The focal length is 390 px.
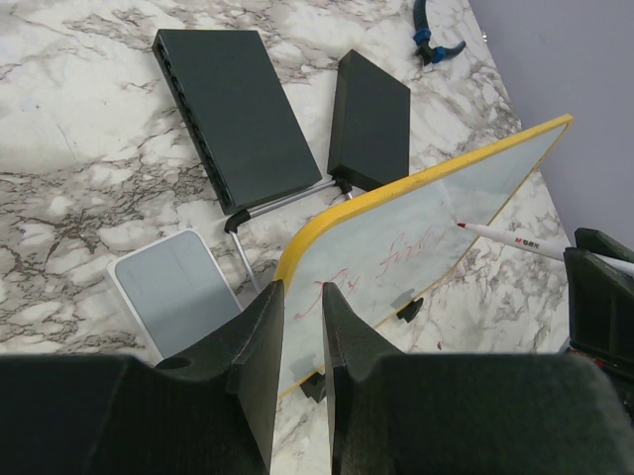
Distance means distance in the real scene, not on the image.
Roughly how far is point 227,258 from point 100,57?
0.188m

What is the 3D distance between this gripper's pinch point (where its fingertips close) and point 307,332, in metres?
0.083

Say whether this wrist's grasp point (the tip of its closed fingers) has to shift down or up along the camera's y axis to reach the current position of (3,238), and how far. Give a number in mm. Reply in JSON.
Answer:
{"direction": "up", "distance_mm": 21}

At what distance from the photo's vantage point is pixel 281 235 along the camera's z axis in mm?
363

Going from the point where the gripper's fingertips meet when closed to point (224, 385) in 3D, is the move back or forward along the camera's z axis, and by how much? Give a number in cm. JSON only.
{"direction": "back", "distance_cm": 8.7}

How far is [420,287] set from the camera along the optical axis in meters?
0.383

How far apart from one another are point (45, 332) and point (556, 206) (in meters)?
0.832

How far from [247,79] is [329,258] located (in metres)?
0.248

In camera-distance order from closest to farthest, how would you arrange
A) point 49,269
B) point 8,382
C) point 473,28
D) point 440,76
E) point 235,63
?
1. point 8,382
2. point 49,269
3. point 235,63
4. point 440,76
5. point 473,28

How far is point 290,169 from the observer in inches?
14.11

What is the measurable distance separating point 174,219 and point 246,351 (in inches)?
9.84

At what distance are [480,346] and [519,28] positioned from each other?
59.6cm

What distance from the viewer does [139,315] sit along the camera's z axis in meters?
0.258

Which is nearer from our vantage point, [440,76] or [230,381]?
[230,381]

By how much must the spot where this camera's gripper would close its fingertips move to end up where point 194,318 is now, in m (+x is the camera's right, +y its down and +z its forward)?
(-0.084, 0.036, 0.130)

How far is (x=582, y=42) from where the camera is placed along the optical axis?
0.653 m

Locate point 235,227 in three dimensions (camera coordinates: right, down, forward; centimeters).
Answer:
(-7.3, -1.3, 33.2)

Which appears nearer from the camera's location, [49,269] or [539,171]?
[49,269]

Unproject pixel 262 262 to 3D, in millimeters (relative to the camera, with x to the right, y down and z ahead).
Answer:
(-52, 18, 344)

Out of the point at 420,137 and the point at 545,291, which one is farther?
the point at 545,291

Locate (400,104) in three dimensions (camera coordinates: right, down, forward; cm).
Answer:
(9.9, -17.0, 47.8)

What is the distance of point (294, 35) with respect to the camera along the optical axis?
1.429 feet

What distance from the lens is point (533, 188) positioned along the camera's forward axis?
2.282 feet

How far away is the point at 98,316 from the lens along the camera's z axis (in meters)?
0.262

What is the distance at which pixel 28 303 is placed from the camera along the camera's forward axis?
242mm

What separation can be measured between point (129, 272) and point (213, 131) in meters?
0.134

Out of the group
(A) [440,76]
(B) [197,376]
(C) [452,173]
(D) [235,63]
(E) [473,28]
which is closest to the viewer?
(B) [197,376]
